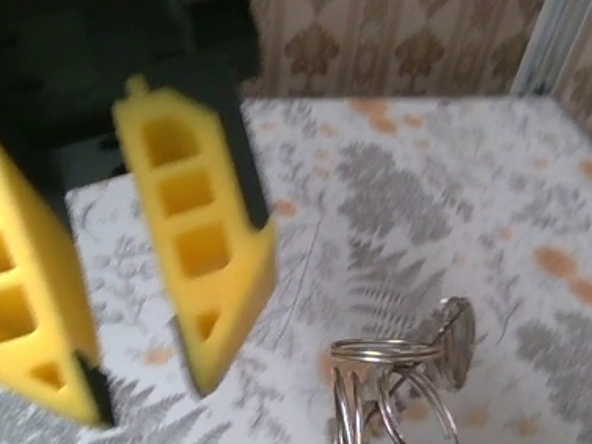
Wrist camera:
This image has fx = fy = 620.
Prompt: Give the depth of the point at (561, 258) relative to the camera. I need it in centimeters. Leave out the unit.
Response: 54.8

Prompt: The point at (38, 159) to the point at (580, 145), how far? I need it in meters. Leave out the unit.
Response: 0.673

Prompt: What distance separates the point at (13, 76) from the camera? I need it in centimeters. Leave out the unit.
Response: 14.0

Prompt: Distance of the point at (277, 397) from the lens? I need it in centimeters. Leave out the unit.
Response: 41.2

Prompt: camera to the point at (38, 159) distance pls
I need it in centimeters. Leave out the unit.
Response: 16.5

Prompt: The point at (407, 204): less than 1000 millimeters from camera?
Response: yes

